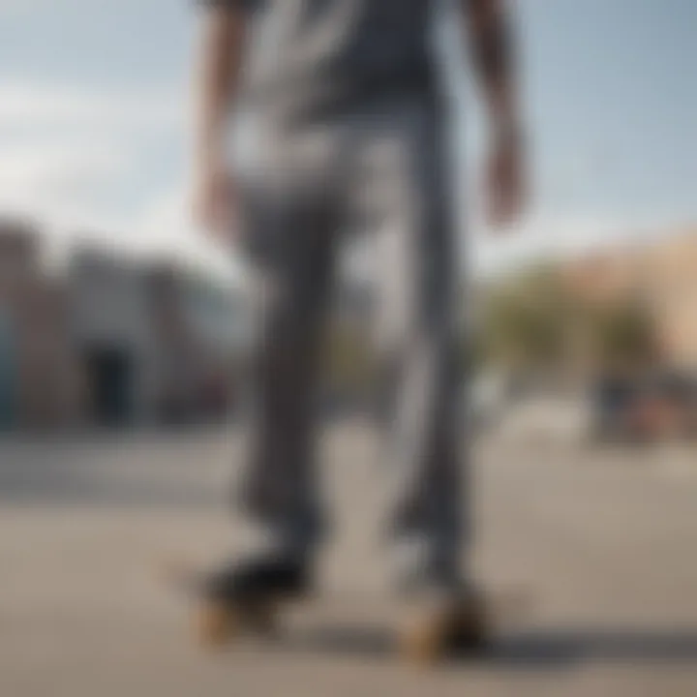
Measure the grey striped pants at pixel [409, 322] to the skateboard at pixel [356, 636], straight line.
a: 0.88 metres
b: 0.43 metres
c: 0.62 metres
c
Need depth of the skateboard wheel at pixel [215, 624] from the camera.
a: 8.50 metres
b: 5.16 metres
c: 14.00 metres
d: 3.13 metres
d
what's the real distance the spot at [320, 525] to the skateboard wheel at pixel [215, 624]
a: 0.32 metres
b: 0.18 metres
a
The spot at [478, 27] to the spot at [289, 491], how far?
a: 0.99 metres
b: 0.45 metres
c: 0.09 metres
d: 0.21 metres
a
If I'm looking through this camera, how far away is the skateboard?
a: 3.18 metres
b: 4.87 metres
a
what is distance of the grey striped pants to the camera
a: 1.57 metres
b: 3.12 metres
b
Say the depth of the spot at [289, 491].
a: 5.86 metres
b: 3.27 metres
b
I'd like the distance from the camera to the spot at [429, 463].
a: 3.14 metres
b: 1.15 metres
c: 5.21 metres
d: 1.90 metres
a
